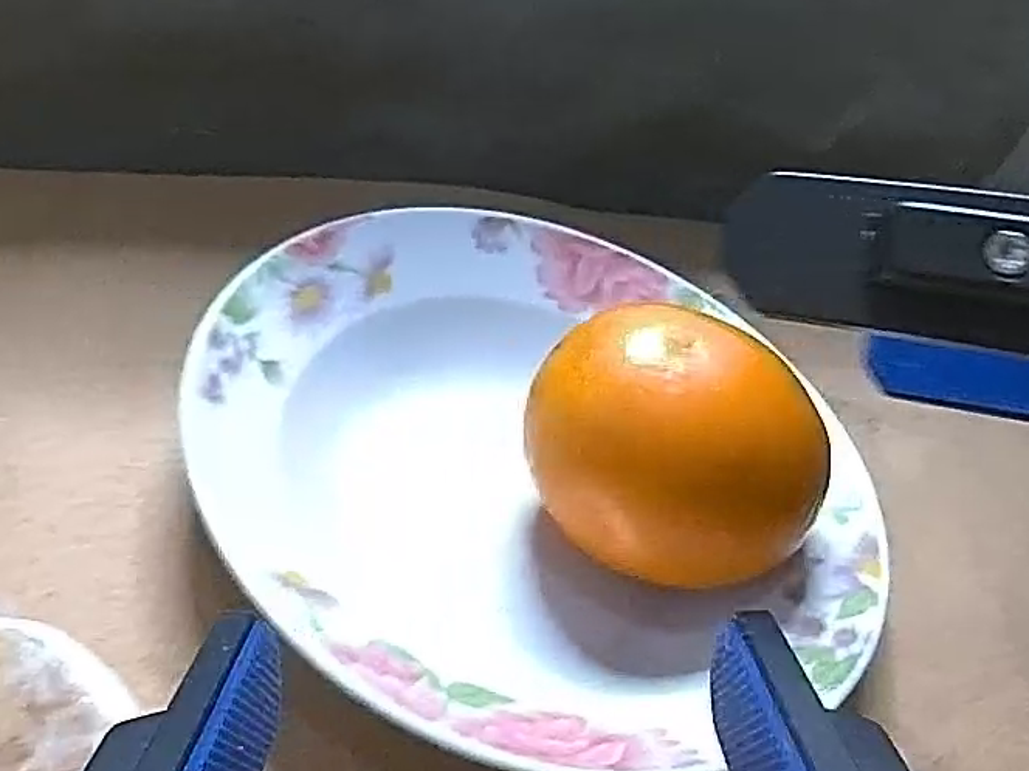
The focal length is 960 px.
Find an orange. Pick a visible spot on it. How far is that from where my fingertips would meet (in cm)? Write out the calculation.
Where the fingertips would meet: pixel (494, 635), depth: about 13.1 cm
Orange: pixel (682, 457), depth: about 19.3 cm
Ahead = object depth - fingertip depth = 19.3 - 13.1 = 6.2 cm
Right of the fingertips: about 3.8 cm
Down from the fingertips: about -2.0 cm
Distance = sqrt(ahead^2 + right^2 + down^2) = sqrt(6.2^2 + 3.8^2 + (-2.0)^2) = 7.5 cm
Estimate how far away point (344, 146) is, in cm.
32.5
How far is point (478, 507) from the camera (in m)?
0.238
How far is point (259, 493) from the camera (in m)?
0.201
